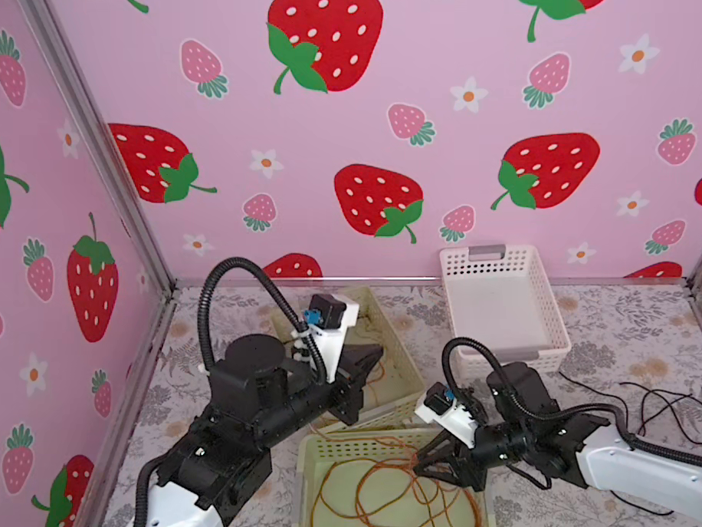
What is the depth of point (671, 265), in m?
1.241
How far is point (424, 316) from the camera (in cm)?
117.8
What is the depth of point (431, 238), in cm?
119.2
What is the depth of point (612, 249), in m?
1.217
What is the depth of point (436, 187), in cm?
109.4
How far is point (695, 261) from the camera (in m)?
1.242
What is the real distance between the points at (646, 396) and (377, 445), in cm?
51.8
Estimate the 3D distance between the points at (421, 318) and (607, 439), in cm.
60.7
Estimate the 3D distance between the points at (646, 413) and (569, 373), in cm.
15.4
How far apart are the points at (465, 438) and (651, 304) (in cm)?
66.4
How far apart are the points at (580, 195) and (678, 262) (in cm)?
31.4
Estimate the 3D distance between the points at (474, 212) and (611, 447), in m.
0.658
